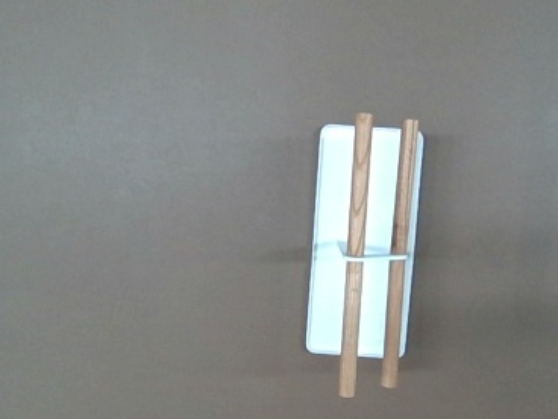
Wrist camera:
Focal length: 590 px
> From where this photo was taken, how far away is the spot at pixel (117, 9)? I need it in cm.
Depth: 62.4 centimetres.
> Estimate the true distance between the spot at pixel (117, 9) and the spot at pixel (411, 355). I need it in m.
About 0.474 metres apart.
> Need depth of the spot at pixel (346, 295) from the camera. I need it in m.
0.505 metres, roughly.
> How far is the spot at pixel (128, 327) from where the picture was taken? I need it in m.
Around 0.638 metres.
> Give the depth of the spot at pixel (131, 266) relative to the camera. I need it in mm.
635 millimetres from the camera.
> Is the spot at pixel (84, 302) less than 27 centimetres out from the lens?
No
